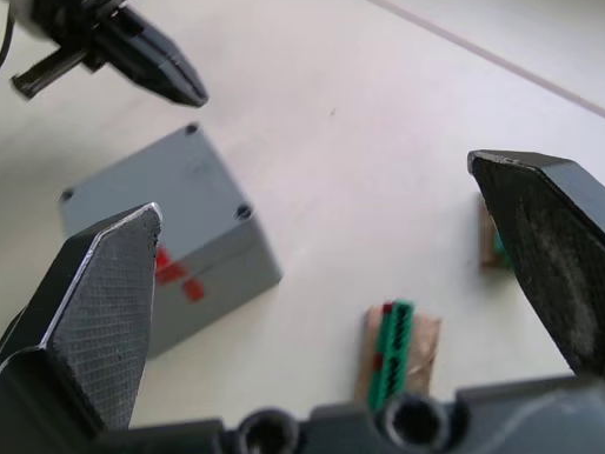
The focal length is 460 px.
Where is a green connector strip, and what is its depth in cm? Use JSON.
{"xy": [392, 348], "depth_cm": 17.1}
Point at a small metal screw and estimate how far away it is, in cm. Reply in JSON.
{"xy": [244, 211], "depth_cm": 18.4}
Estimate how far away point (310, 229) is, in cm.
22.7
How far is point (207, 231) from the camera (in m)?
0.179
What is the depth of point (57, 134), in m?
0.322
